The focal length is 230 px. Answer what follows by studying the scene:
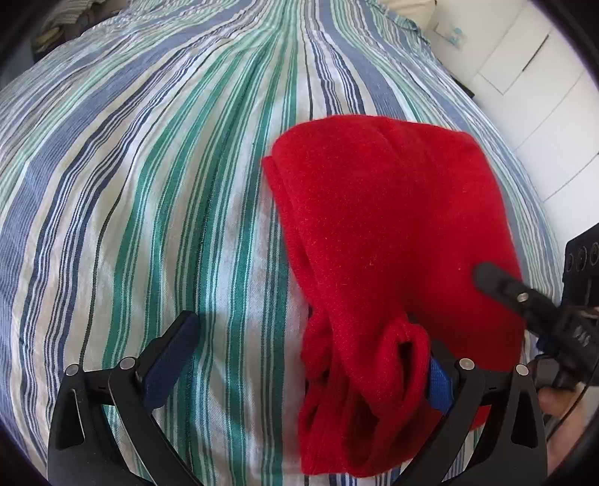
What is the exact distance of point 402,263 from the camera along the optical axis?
10.0cm

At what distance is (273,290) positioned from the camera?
0.107m

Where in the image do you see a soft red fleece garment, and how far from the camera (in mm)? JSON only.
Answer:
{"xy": [393, 232], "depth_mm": 103}

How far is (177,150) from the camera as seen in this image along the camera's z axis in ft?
0.405

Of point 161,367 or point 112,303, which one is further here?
point 112,303

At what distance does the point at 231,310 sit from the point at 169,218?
2.25 inches

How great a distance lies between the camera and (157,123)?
130 mm

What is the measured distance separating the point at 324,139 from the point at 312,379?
0.124 m

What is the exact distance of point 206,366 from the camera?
8.5cm

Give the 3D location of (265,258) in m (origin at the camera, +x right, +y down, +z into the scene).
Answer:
(-0.015, 0.005, 0.112)

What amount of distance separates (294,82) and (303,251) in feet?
0.619

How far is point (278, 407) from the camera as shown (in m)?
0.087

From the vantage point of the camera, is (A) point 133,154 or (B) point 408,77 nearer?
(A) point 133,154

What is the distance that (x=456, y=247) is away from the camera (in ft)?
0.377

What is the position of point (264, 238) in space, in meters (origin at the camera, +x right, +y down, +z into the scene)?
(-0.017, -0.005, 0.116)

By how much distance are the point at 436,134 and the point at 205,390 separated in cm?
24.1

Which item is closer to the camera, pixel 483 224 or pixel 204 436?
pixel 204 436

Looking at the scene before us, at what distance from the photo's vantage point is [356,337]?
0.266 ft
